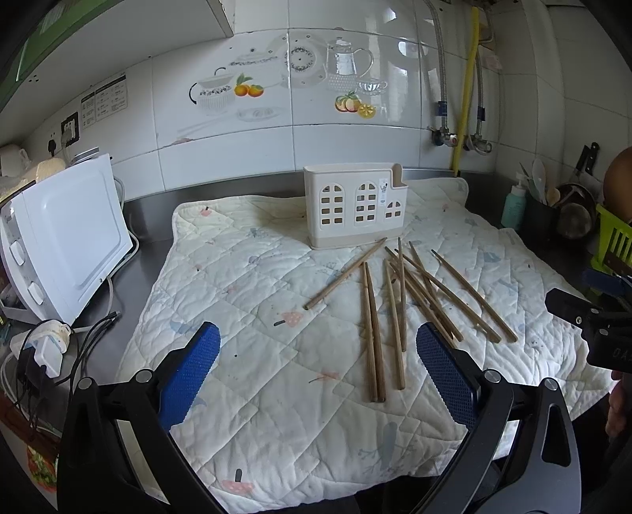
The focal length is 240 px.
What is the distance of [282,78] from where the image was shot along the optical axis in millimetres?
429

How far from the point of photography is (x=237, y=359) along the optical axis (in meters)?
0.238

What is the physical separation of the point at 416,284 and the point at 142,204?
63.4 centimetres

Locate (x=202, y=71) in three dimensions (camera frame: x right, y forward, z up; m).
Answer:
(-0.259, 0.379, 0.410)

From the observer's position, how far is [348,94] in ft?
1.544

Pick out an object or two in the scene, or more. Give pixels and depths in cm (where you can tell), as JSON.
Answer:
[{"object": "cream utensil holder", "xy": [354, 206], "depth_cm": 41.4}, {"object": "white microwave", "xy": [63, 237]}, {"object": "white quilted mat", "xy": [253, 301], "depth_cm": 32.2}]

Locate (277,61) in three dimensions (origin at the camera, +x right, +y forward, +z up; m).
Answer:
(-0.089, 0.405, 0.426)

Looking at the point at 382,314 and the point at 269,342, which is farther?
the point at 382,314

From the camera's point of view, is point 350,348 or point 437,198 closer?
point 350,348

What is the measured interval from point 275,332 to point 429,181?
537 mm

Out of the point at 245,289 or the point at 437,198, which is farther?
the point at 437,198

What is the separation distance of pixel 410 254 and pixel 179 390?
412mm

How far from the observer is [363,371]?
0.224 meters

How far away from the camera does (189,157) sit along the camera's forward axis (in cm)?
47.7

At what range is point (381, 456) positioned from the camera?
0.144m

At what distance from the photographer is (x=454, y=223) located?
0.533 metres

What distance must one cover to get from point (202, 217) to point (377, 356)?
470mm

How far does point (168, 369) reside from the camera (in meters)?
0.068
